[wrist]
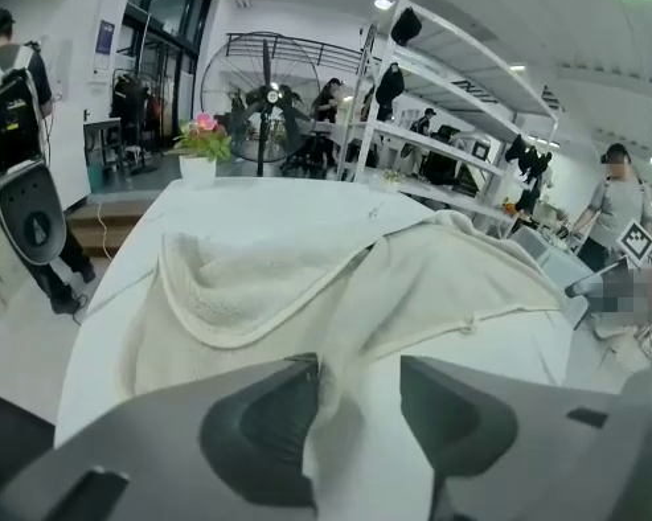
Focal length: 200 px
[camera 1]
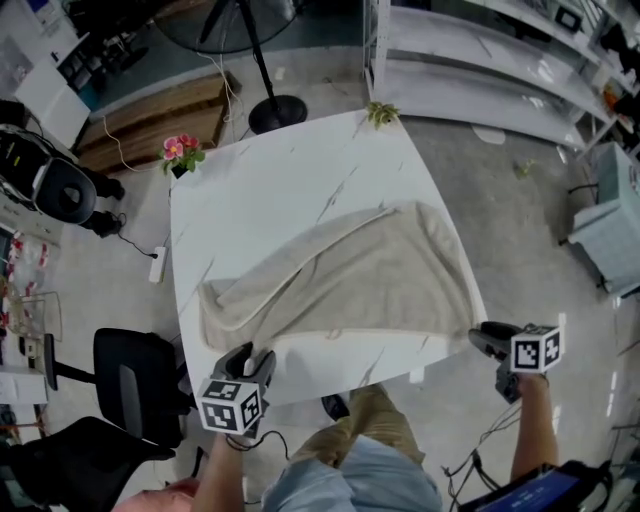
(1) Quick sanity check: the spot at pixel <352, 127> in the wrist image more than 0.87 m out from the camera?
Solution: yes
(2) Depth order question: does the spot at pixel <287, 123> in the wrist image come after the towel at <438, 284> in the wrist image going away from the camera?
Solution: yes
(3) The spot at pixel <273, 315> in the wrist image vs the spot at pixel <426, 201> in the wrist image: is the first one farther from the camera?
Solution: no
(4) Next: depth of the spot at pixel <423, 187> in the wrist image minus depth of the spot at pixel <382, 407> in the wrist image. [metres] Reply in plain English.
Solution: By about 1.40 m.
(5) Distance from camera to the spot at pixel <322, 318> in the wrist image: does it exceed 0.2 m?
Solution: no
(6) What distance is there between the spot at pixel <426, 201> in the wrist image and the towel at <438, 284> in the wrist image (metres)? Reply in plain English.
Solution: Estimated: 2.65 m.
